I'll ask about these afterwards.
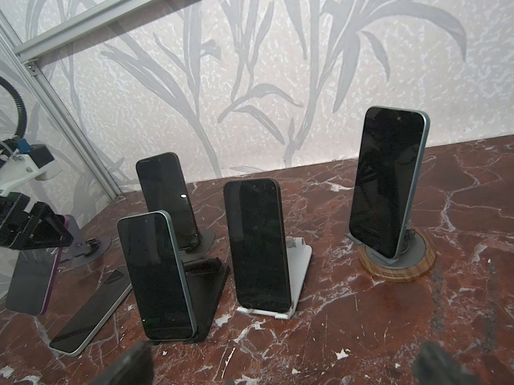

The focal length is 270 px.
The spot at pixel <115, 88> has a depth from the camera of 72.4 cm.
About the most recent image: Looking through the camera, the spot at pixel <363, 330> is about 27.4 cm away.
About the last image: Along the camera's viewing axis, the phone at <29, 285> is 45.5 cm out.
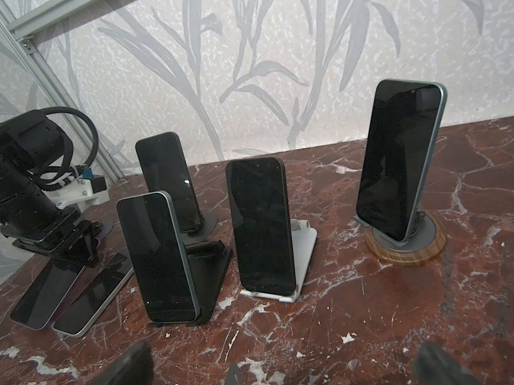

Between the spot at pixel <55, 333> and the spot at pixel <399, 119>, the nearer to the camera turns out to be the spot at pixel <399, 119>.
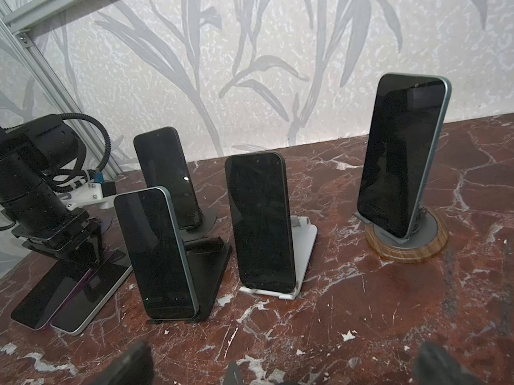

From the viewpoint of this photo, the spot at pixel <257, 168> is 28.4 cm away.
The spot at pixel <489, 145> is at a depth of 38.5 cm.
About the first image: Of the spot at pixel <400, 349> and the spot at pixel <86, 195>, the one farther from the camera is the spot at pixel <86, 195>.
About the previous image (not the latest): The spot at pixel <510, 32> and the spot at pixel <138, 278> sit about 64.9 cm from each other.
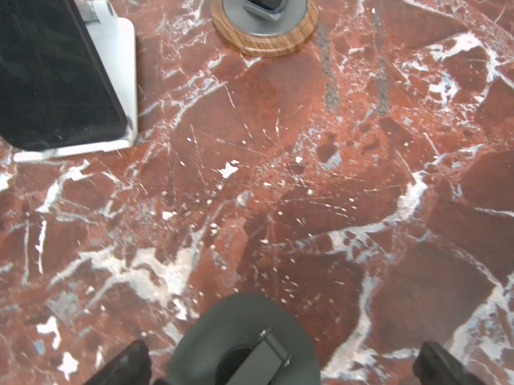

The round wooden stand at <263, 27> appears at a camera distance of 22.6 cm.
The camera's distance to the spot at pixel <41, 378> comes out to 16.1 cm.
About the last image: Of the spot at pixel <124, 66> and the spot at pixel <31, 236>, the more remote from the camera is the spot at pixel <124, 66>.
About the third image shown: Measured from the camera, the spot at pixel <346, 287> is 29.5 cm away.
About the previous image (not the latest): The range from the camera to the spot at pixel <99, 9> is 62.8 cm.
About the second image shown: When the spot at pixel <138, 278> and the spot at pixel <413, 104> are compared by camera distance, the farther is the spot at pixel <138, 278>.
